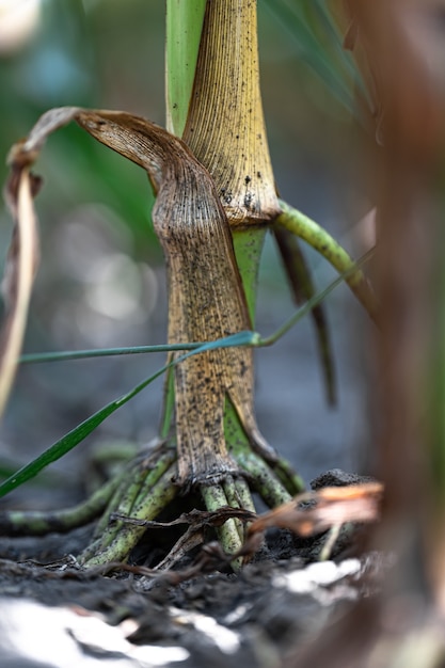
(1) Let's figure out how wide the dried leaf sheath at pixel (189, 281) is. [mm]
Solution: ~21 mm
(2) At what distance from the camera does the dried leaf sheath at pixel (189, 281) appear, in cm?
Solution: ~40.1 cm
